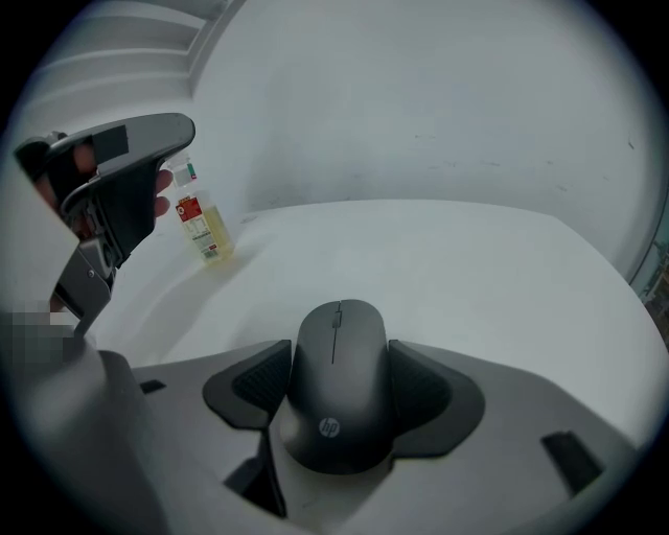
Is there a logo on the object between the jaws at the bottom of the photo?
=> Yes, there is a round logo on it.
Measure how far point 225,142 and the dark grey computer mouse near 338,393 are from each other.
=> Approx. 96.3 cm.
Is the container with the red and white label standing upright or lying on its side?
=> It is standing upright.
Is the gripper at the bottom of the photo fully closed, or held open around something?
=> Held open around a mouse
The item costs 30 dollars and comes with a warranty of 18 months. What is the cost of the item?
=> The item costs 30 dollars.
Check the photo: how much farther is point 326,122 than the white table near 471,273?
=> Approx. 25.3 cm.
